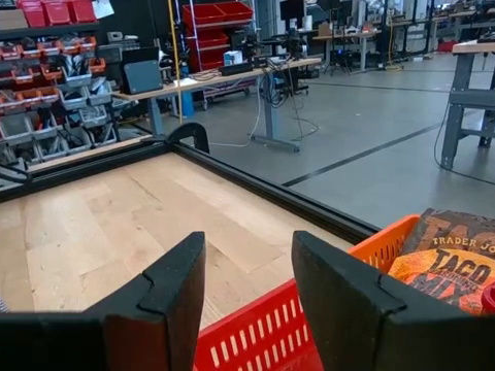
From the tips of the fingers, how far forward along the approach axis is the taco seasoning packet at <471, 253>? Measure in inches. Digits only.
4.3
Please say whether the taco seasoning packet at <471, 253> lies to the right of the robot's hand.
Yes.
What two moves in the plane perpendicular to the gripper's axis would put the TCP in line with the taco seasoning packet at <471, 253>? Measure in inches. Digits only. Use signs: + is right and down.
6.8, 2.8
